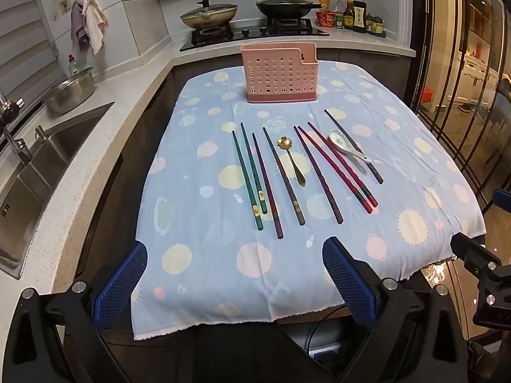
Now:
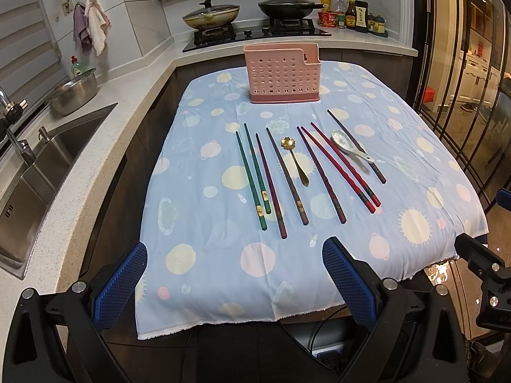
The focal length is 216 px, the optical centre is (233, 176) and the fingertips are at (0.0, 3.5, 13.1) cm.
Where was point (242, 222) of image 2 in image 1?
[238, 222]
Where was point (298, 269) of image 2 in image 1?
[294, 269]
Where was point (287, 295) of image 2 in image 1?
[283, 296]
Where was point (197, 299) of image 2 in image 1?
[193, 300]
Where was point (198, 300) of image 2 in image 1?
[194, 300]
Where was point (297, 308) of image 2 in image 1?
[293, 309]
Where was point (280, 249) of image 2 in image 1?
[277, 250]
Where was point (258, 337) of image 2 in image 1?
[254, 338]
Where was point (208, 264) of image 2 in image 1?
[205, 264]
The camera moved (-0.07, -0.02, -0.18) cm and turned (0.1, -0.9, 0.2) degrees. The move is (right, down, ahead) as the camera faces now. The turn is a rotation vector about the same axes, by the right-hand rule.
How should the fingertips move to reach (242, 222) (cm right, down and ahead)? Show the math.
In image 1: (238, 222)
Lens distortion: small
Without the rotation = (238, 222) rotated by (-0.1, 0.9, -0.2) degrees = (242, 222)
Disparity in x = 242 - 242 = 0 px, too small to triangulate
Estimated depth ≈ 30.8 cm
Right of the camera = (x - centre x) · depth / focal length = (242 - 233) · 30.8 / 216 = 1.3 cm
Down from the camera = (y - centre y) · depth / focal length = (222 - 176) · 30.8 / 216 = 6.6 cm
From the fingertips = (right, down, depth) - fingertips = (1.3, 6.6, 30.8) - (0.0, 3.5, 13.1) = (1.3, 3.1, 17.7) cm
Is that point where the fingertips would close? no
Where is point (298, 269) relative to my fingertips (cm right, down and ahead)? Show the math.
In image 1: (294, 269)
Lens distortion: too large to triangulate
Estimated depth ≈ 24.6 cm
Right of the camera ≈ 8.3 cm
Down from the camera ≈ 11.7 cm
From the fingertips = (right, down, depth) - fingertips = (8.3, 11.7, 24.6) - (0.0, 3.5, 13.1) = (8.3, 8.2, 11.5) cm
Is that point where the fingertips would close? no
